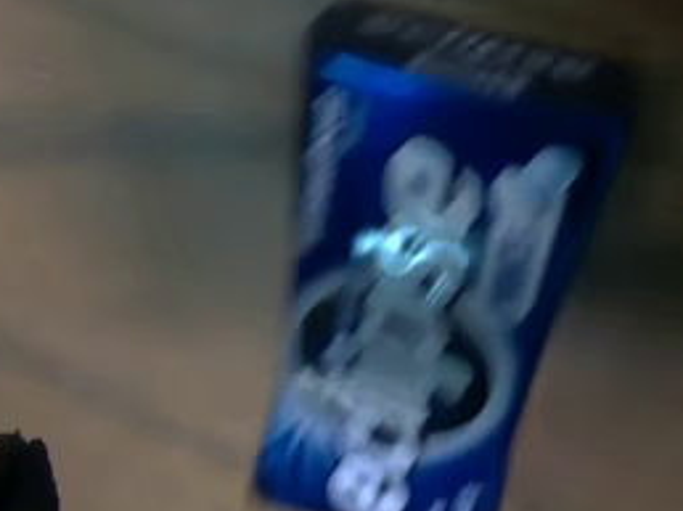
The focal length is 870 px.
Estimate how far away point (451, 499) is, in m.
0.118
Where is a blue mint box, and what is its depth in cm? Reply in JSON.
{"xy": [464, 117], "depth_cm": 9.5}
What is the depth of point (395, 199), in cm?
10.0
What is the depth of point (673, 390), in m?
0.135
